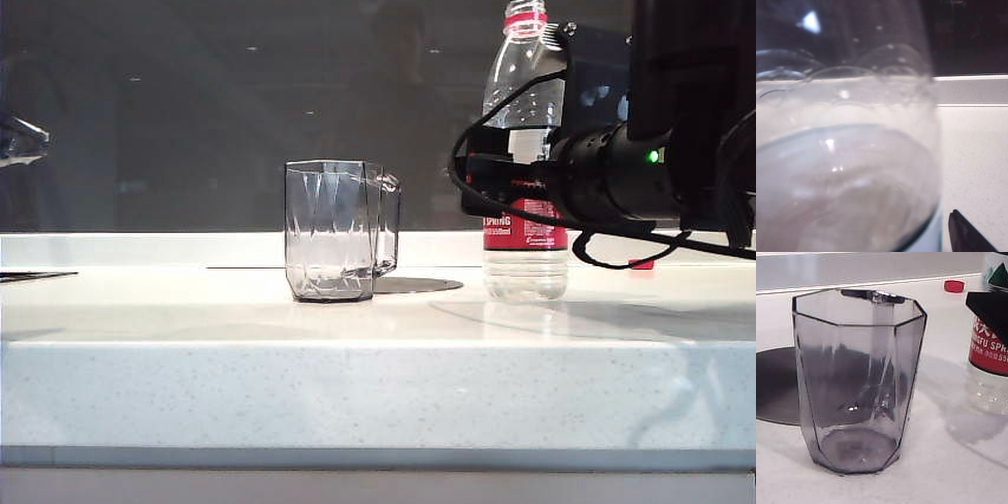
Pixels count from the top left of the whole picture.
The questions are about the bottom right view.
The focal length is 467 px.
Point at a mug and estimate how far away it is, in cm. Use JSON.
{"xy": [858, 379], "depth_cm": 27.0}
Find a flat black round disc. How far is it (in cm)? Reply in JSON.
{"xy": [761, 384], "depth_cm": 40.6}
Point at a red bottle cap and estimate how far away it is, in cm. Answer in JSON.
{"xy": [953, 286], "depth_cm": 75.6}
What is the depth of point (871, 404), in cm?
28.1
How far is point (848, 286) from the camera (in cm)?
75.0
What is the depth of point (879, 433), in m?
0.294
